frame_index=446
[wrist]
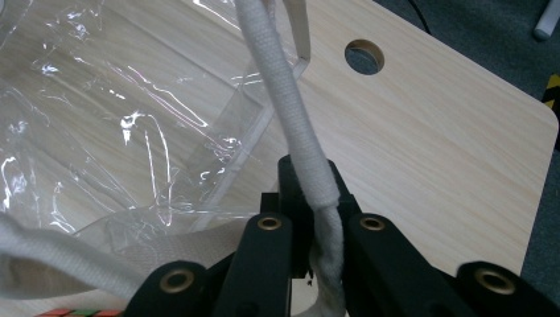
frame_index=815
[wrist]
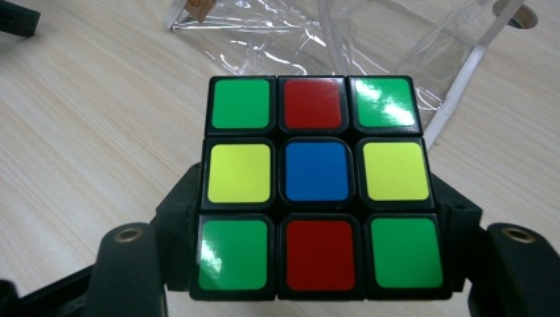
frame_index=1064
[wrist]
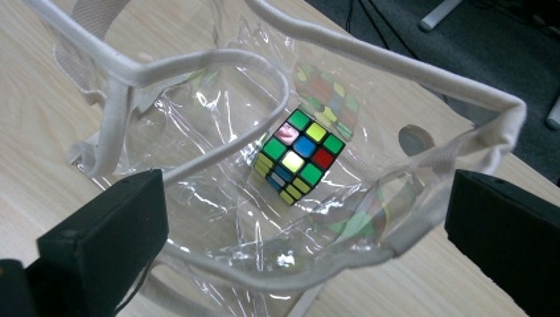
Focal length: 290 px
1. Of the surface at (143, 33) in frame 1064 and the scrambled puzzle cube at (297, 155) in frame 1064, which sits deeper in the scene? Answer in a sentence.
The surface at (143, 33) in frame 1064 is the farther one.
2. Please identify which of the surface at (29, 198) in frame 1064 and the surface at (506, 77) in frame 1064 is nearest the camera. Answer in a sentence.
The surface at (29, 198) in frame 1064 is closer to the camera.
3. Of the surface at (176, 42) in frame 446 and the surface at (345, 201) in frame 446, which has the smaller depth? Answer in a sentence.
The surface at (345, 201) in frame 446 is closer to the camera.
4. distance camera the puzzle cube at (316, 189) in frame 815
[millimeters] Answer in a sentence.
It's roughly 67 mm from the lens.
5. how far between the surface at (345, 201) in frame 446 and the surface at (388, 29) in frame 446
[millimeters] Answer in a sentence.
That's roughly 347 mm.
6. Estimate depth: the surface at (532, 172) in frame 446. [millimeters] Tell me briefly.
Approximately 328 mm.
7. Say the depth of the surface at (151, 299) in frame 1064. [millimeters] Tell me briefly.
Maybe 231 mm.
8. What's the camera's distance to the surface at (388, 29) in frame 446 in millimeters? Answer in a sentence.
I'd estimate 358 mm.
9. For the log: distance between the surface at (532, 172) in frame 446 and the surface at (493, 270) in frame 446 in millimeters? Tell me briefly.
roughly 363 mm
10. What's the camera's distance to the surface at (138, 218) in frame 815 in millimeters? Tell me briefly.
187 mm from the camera.
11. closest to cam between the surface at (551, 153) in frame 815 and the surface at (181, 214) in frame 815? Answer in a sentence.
The surface at (181, 214) in frame 815 sits closer.
